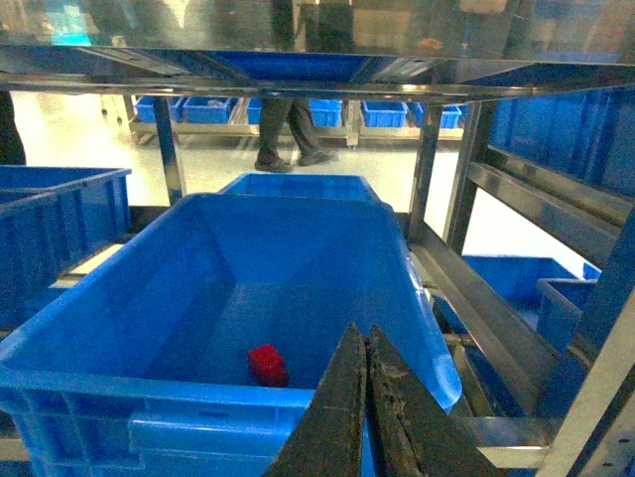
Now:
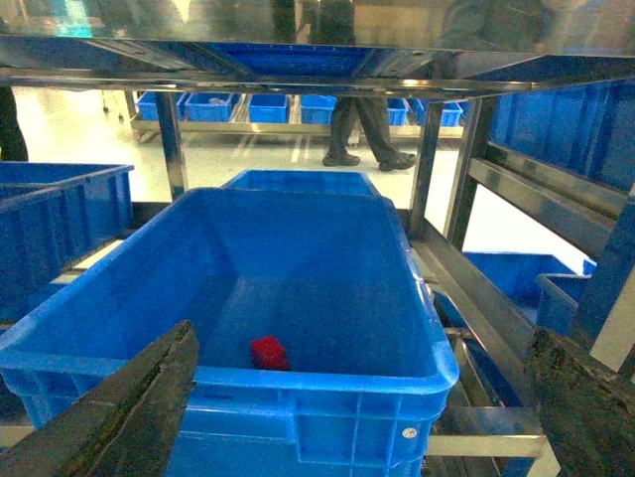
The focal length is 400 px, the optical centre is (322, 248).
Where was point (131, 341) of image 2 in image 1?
[126, 351]
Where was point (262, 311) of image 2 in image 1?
[260, 318]
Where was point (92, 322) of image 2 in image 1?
[86, 333]
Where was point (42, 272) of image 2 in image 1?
[38, 278]
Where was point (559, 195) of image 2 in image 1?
[560, 200]
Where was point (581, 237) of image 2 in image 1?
[583, 243]
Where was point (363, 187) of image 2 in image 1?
[362, 191]
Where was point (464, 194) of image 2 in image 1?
[464, 197]
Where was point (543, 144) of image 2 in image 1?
[543, 148]
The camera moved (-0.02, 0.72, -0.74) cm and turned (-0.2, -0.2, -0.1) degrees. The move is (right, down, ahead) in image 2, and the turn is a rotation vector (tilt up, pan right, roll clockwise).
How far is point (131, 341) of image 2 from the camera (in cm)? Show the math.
Match in image 1: (126, 351)
Lens distortion: small
With the camera's turn undone = (126, 351) rotated by (0.2, 0.2, 0.1) degrees = (128, 349)
Parallax in y = 349 - 341 = 8 px, too small to triangulate
Depth ≈ 43.6 cm
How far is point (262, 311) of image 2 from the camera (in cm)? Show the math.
Match in image 1: (260, 318)
Lens distortion: small
With the camera's turn undone = (260, 318) rotated by (0.2, 0.2, 0.1) degrees = (261, 316)
Parallax in y = 316 - 311 = 5 px, too small to triangulate
Depth ≈ 62.9 cm
